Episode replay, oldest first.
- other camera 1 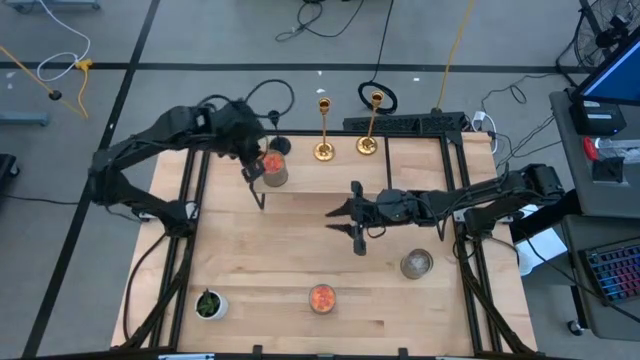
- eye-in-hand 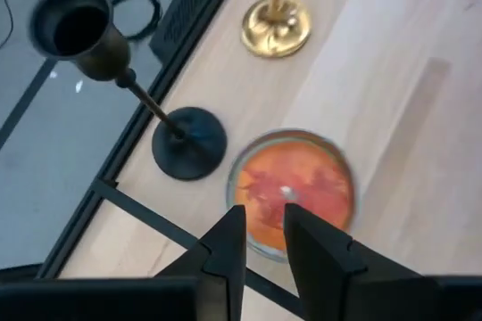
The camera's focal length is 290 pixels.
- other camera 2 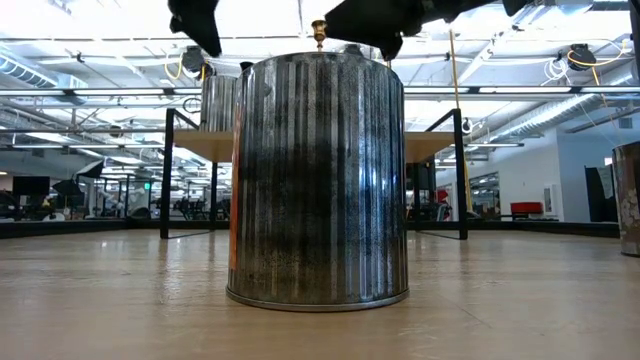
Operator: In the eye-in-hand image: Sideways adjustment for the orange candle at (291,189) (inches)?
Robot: Right: 0.9 inches.
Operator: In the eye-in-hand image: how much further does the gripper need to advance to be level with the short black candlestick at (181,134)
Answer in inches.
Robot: 5.3 inches.
